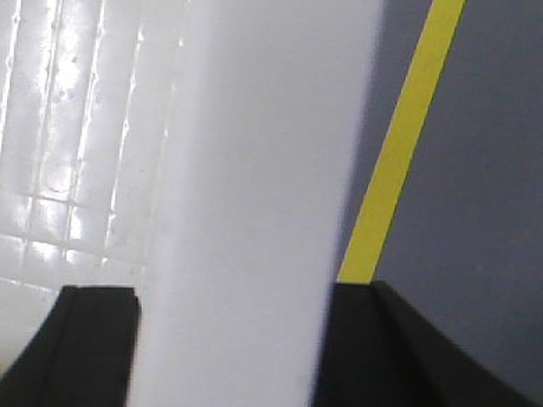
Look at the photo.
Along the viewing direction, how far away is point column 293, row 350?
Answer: 80 millimetres
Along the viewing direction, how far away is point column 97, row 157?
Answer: 289 millimetres
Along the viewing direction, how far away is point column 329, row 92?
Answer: 77 millimetres
